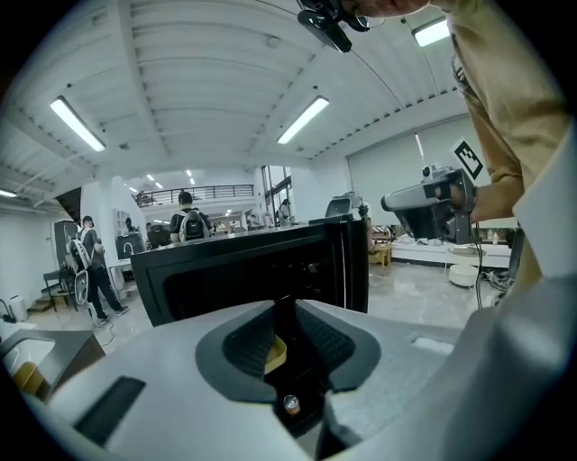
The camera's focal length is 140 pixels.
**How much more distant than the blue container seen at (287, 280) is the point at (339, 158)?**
not found

**farther from camera: the point at (365, 125) or the yellow container seen at (276, 354)?**
the point at (365, 125)

